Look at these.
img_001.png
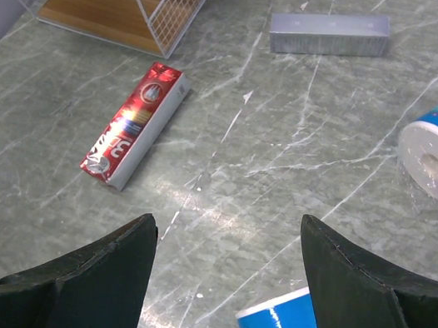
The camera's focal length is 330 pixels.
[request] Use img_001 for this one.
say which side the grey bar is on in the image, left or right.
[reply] right
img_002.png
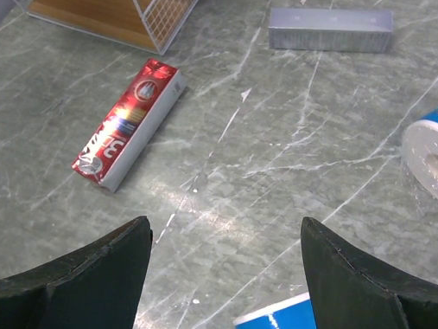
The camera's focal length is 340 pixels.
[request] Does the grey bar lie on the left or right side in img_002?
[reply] right
